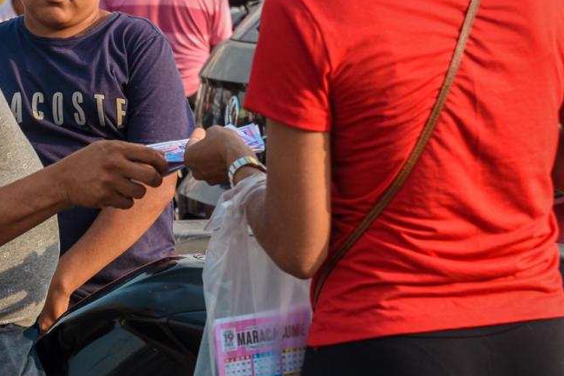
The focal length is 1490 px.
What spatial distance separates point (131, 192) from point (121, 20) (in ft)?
3.98

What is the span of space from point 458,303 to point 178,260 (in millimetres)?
776

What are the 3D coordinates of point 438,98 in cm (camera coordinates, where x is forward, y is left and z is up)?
(199, -21, 12)

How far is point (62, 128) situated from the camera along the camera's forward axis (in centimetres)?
330

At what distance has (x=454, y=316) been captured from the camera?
2041 millimetres

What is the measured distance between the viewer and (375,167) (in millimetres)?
2006

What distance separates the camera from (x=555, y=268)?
2195 mm

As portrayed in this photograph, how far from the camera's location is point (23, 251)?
2.54m

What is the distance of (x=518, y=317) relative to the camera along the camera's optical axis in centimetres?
209

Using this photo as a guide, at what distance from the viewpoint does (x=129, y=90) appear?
331cm

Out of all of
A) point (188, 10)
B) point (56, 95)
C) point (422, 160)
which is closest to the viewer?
point (422, 160)

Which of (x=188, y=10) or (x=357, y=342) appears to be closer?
(x=357, y=342)

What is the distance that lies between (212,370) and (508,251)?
52cm

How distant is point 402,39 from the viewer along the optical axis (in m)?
1.97

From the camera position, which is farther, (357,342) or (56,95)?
(56,95)

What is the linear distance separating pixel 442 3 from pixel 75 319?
99 centimetres

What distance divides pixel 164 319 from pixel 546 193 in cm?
75

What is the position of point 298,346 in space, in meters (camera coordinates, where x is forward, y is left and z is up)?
(2.34, -0.03, -0.25)

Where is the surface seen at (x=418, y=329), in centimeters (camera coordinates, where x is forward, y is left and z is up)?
(203, -19, -19)

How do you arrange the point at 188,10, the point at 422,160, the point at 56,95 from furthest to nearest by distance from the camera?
1. the point at 188,10
2. the point at 56,95
3. the point at 422,160

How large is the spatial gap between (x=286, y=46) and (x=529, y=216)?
1.44 feet

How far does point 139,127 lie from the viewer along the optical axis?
328 centimetres
